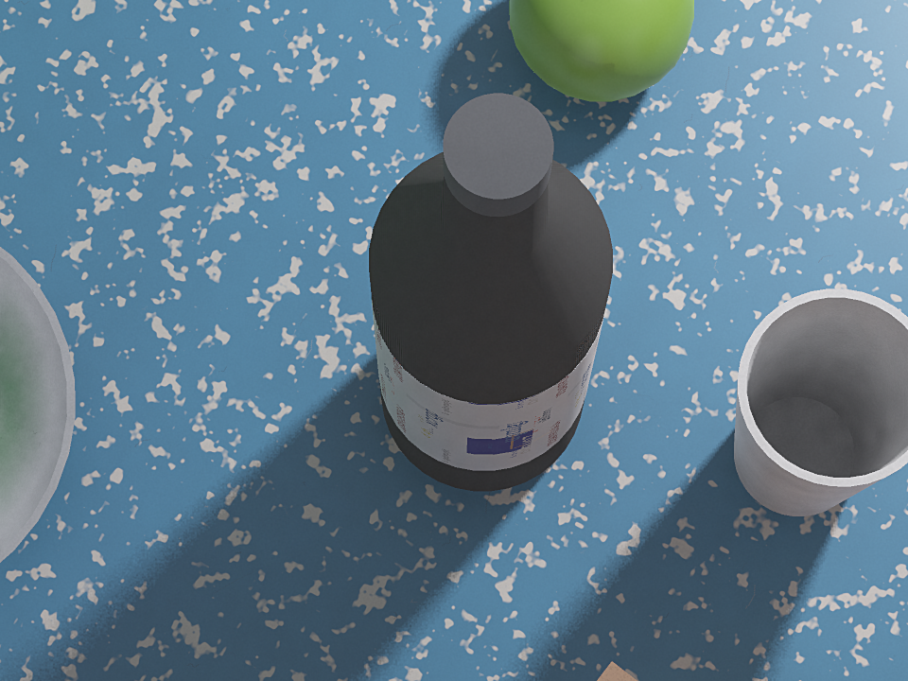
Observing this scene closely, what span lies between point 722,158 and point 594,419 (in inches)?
4.48

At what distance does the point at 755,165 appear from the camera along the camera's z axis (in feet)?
3.504

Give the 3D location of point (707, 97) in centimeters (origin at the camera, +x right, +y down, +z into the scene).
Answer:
(9.7, -9.3, 107.4)

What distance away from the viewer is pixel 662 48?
3.373 feet

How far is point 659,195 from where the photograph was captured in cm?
106.5

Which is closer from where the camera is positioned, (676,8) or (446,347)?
(446,347)

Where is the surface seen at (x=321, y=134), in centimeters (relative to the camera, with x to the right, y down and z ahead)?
(-5.1, -7.9, 107.0)

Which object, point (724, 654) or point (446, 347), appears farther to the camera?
point (724, 654)

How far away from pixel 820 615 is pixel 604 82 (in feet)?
0.694

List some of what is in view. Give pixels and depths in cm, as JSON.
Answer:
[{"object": "cup", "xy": [822, 401], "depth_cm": 104.0}]

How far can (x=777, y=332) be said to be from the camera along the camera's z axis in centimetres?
95.4

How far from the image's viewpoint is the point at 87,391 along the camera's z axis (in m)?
1.046

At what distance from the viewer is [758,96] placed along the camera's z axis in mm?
1075

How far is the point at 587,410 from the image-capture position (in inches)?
41.14

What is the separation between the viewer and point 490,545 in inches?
40.65

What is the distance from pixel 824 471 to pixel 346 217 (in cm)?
20.4

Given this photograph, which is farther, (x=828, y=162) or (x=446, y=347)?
(x=828, y=162)

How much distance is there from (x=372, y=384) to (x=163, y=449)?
0.268 ft
